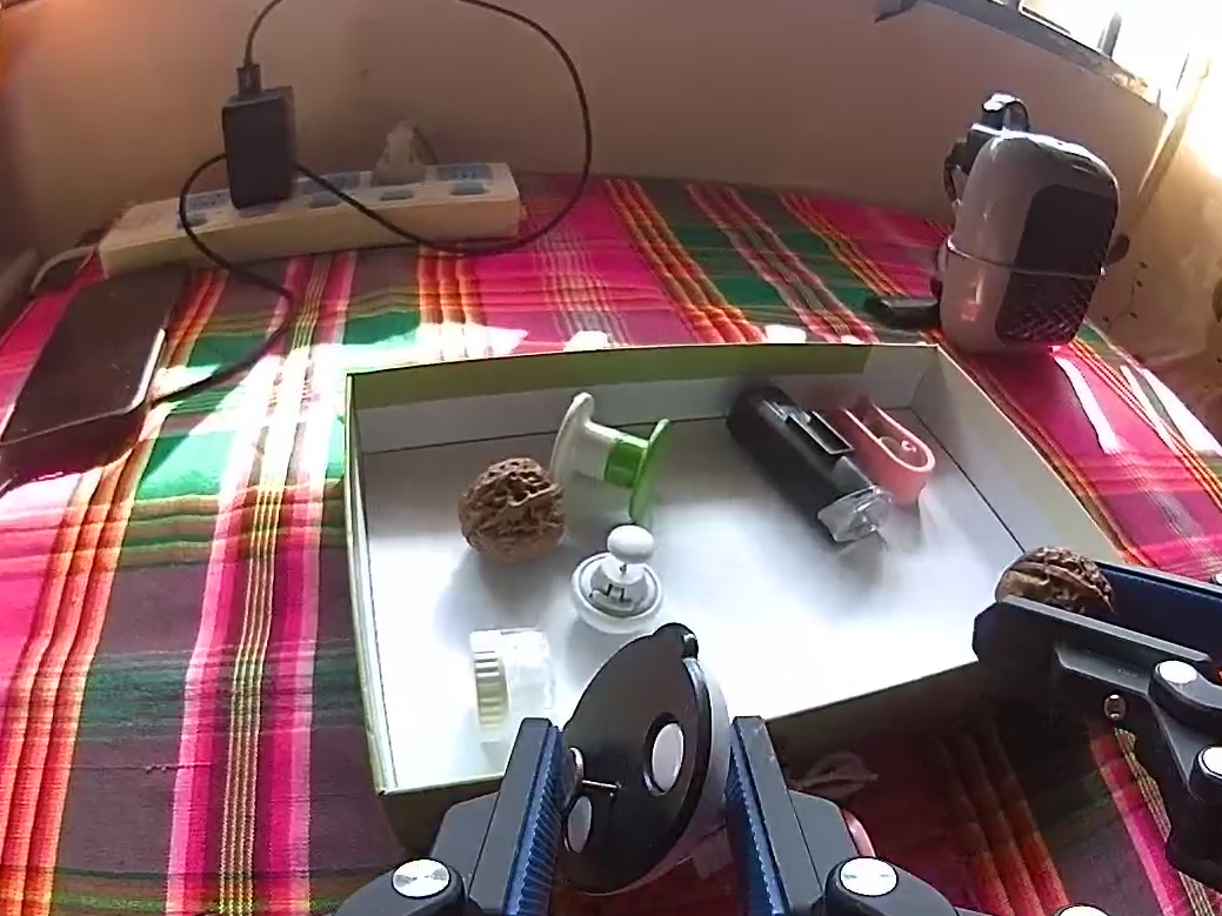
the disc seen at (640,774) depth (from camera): 4.5in
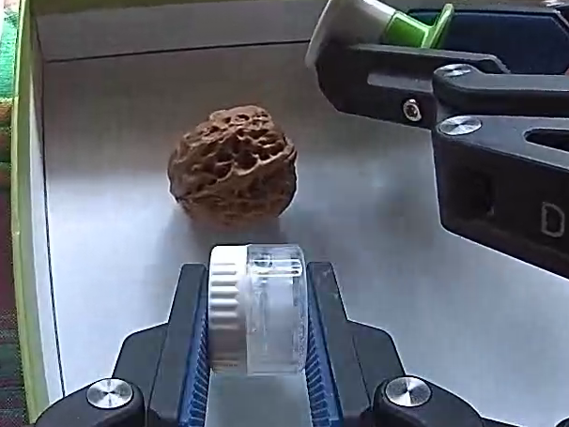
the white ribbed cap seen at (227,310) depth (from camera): 4.1in
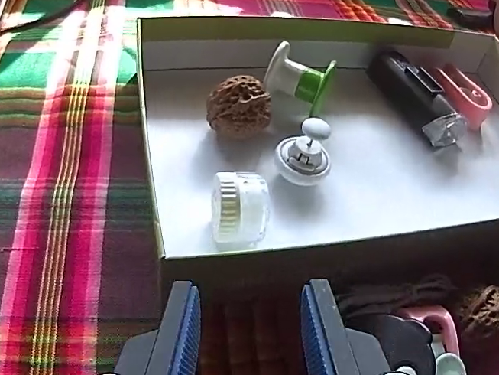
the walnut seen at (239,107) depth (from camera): 8.3in
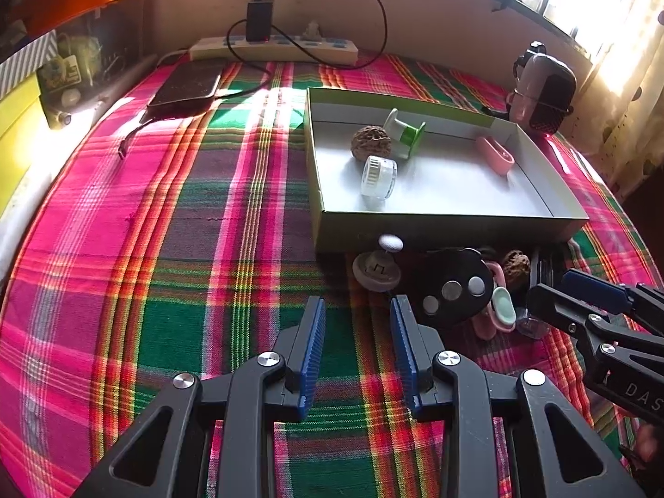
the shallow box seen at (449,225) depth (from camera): 6.3in
